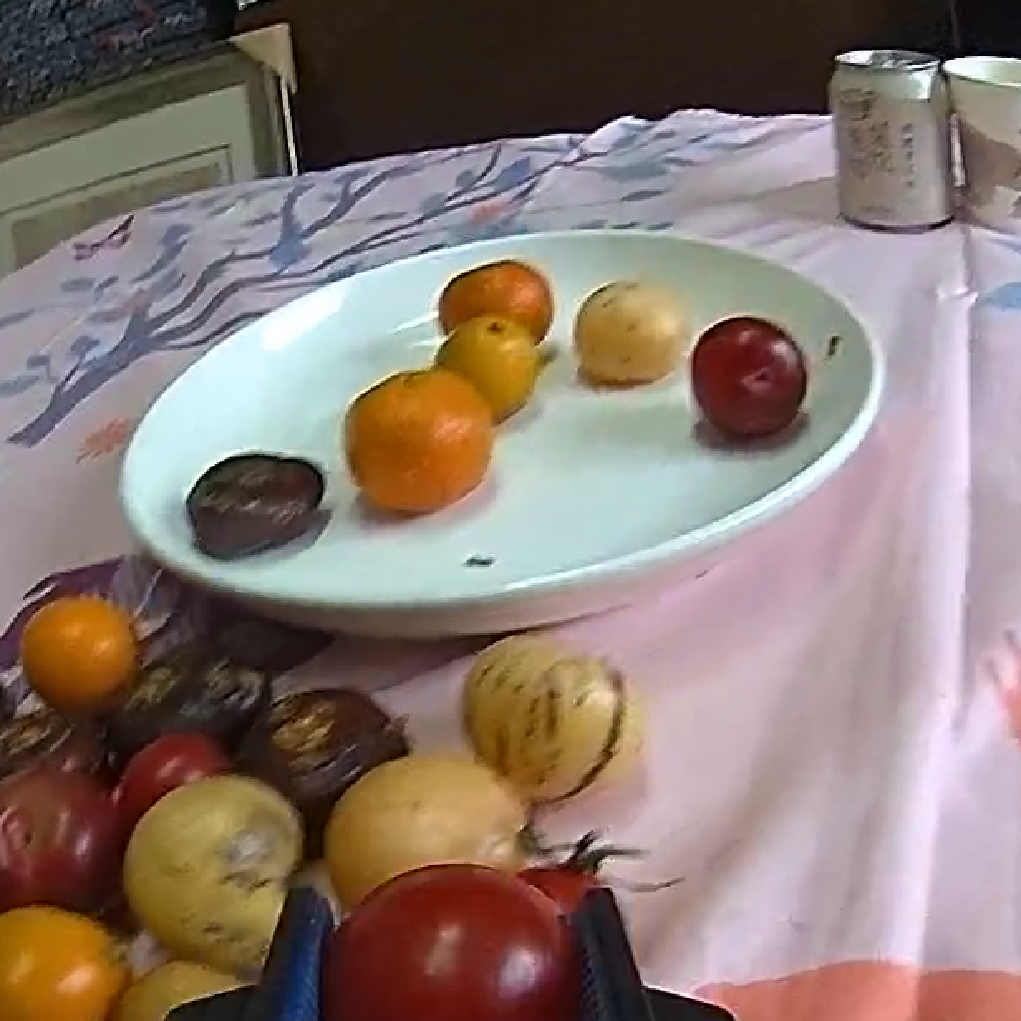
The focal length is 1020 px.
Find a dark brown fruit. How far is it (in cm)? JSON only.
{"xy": [259, 501], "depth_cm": 30.3}
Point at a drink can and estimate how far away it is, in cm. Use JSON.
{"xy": [894, 150], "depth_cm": 43.1}
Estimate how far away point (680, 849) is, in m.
0.212
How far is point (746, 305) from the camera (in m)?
0.363
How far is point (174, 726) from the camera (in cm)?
25.1
